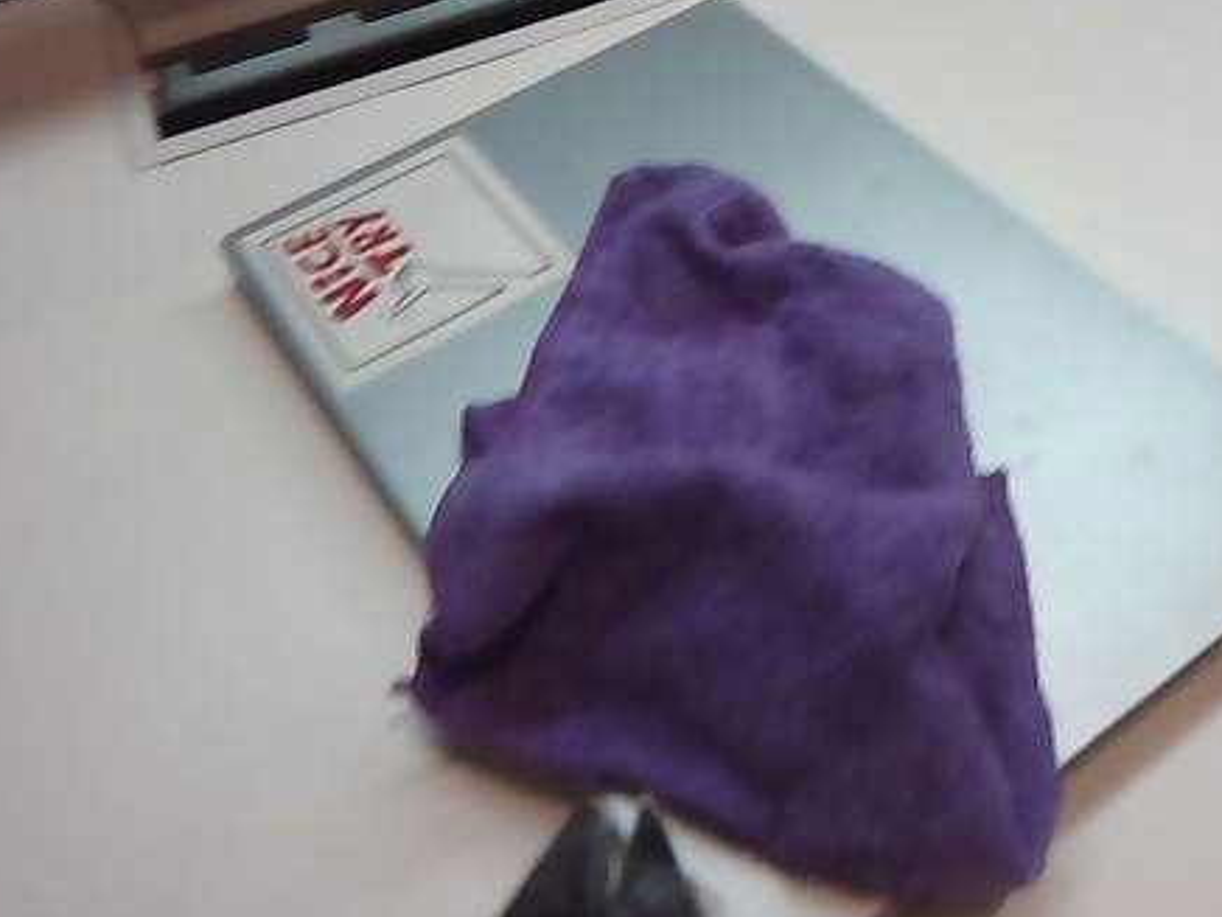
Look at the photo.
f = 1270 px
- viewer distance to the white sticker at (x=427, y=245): 45.5 centimeters
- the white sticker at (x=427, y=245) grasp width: 8.5 centimeters
